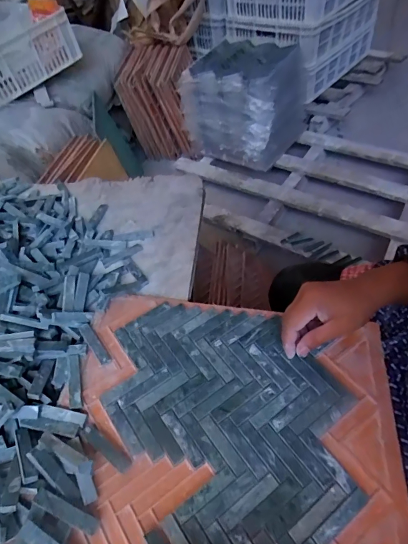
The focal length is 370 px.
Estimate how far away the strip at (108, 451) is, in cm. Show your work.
Endpoints: (83, 427), (129, 467)
Physical size ≈ 6.0 cm
Size in the image = sqrt((129 - 83)^2 + (467 - 427)^2) = 61 px
Distance = focal length * physical size / size in the image = 370 * 6.0 / 61 = 36.4 cm
